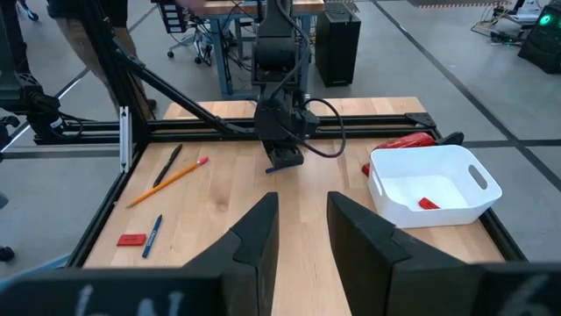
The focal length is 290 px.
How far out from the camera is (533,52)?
9.866 feet

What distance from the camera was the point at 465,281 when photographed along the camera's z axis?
0.138 ft

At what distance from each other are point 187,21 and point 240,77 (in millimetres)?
897

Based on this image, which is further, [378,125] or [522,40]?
[522,40]

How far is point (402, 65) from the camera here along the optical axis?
3.006 m

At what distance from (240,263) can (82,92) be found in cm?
320.8

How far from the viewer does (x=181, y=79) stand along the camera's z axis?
108.04 inches

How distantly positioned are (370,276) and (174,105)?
879mm

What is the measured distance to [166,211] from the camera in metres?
0.569

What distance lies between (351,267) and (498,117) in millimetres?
2808

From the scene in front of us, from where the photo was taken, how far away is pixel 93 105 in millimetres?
2444

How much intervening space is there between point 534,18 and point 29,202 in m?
5.240

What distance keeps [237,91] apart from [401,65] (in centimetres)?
178.6

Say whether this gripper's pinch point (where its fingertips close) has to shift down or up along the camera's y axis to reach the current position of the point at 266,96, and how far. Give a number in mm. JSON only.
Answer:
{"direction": "up", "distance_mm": 113}

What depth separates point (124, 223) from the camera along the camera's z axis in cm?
54.9

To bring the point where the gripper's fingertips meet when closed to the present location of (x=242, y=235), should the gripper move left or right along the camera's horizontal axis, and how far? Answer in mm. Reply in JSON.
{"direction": "left", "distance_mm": 20}

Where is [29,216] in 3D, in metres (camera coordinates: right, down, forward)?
(-1.429, 0.339, 1.605)

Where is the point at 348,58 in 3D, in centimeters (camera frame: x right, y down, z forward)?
(60.9, -87.5, 252.8)

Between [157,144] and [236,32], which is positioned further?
[236,32]

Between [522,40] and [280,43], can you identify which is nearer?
[280,43]

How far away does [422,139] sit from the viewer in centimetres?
63.2

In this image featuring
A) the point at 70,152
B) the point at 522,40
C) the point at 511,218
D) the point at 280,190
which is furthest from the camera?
the point at 522,40

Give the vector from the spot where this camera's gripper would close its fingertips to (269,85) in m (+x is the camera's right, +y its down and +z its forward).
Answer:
(-0.027, -0.134, 0.354)

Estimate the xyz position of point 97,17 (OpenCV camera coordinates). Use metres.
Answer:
(-0.344, -0.261, 0.531)

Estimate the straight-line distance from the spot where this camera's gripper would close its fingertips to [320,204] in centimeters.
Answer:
47.4

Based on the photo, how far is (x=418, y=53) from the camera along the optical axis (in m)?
3.234

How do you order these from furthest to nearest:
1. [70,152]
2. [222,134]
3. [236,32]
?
[236,32], [70,152], [222,134]
